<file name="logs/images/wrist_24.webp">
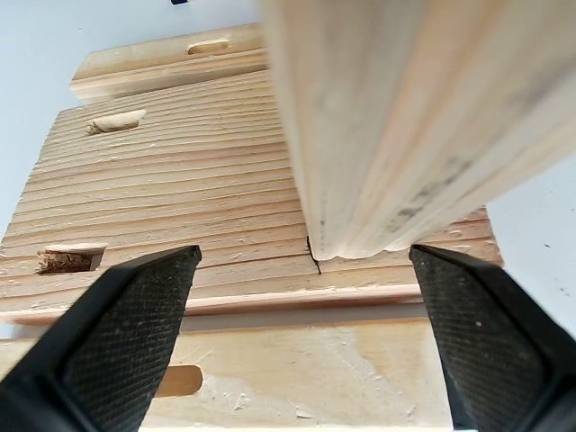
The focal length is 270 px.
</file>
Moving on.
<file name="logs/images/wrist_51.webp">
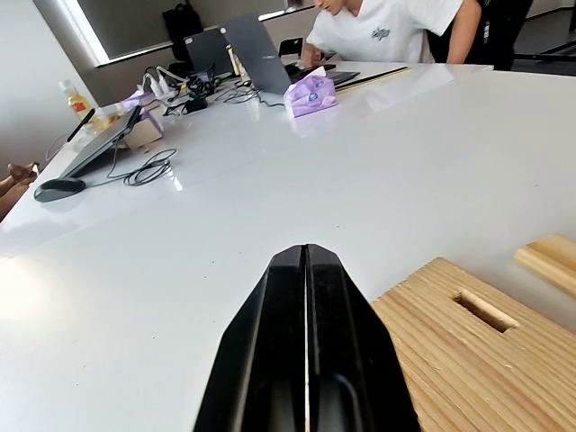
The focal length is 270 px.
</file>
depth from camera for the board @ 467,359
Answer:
0.159 m.
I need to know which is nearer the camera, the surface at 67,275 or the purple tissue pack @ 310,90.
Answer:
The surface at 67,275.
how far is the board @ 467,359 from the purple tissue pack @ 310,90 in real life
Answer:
0.645 m.
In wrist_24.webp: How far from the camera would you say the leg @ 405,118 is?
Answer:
0.046 m.
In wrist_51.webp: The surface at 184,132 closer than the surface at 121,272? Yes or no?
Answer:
No.
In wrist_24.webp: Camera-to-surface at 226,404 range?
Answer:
0.101 m.
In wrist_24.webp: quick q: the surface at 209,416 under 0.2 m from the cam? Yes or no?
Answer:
Yes.
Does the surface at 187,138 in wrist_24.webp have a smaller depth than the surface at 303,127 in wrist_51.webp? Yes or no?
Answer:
Yes.
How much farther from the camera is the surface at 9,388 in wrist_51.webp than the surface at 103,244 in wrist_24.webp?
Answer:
0.105 m.
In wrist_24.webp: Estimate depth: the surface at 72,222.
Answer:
0.140 m.
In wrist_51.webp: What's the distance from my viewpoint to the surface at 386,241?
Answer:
0.281 m.
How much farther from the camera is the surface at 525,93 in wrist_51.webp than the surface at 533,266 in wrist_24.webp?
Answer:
0.368 m.
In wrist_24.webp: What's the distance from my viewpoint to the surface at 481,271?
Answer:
0.066 m.
